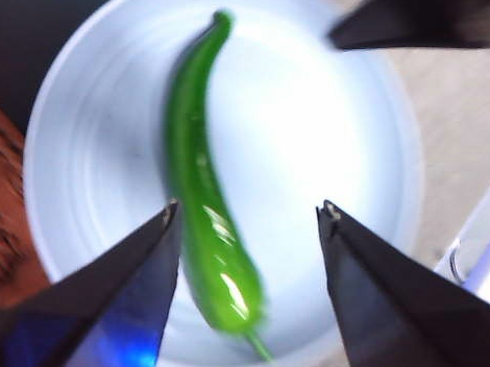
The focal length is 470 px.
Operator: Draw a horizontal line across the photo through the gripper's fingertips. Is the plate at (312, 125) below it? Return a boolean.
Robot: False.
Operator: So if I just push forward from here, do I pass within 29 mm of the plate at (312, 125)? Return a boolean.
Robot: False
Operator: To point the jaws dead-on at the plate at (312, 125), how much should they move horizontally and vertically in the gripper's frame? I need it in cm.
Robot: Shift 4.4 cm right and 5.2 cm down.
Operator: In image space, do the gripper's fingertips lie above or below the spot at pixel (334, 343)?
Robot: In the camera image, the gripper's fingertips are above the spot at pixel (334, 343).
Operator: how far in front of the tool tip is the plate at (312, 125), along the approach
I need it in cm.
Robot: I'd say 20.7 cm.
